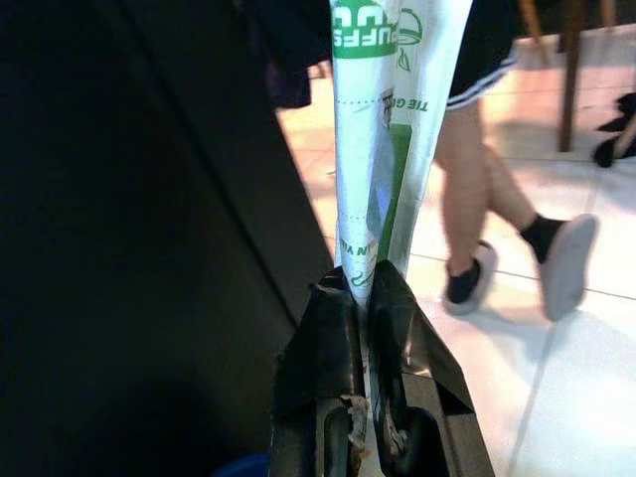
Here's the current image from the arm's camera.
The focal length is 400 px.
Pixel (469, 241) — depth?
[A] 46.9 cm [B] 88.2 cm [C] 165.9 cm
B
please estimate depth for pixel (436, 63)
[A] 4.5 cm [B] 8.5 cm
B
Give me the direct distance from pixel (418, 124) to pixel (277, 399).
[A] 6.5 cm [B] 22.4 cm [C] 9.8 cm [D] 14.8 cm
A
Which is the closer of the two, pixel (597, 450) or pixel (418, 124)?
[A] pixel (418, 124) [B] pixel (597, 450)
A
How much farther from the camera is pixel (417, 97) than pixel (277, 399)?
2.2 cm.
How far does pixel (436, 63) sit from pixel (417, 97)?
0.8 cm.
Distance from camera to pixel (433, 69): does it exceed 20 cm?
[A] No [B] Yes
A
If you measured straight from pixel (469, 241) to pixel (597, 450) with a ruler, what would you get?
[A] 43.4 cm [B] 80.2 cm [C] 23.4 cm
A
